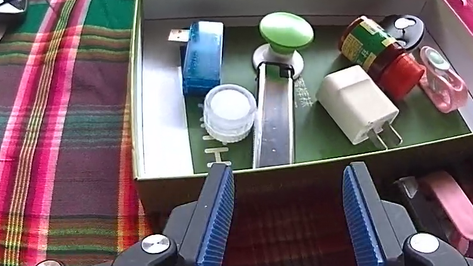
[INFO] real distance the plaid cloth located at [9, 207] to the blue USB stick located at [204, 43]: 0.15 metres
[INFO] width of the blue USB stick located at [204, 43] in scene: 0.02 metres
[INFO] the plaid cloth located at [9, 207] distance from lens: 0.14 metres
